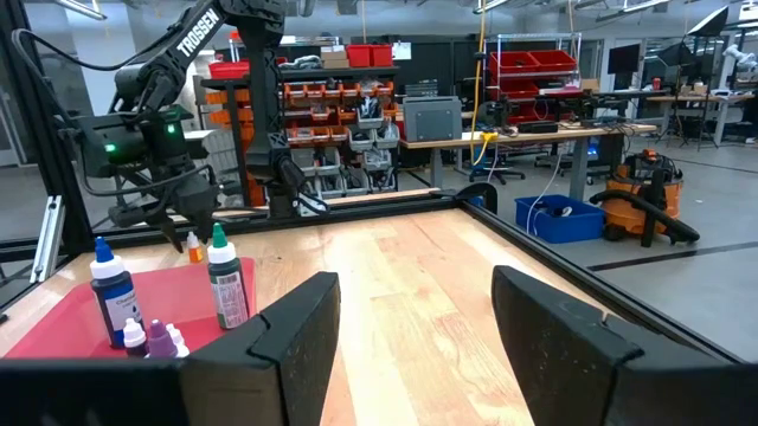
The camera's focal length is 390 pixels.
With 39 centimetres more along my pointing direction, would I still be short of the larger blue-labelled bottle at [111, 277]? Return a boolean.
False
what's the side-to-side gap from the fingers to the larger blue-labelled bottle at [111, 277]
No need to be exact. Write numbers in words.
Twenty-eight centimetres to the left
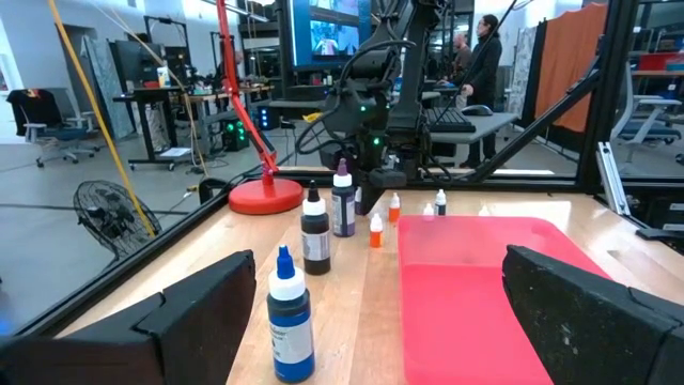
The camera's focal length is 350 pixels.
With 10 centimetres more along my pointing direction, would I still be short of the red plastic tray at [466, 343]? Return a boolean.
True
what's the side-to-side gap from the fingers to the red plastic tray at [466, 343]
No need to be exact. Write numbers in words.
Eleven centimetres to the right
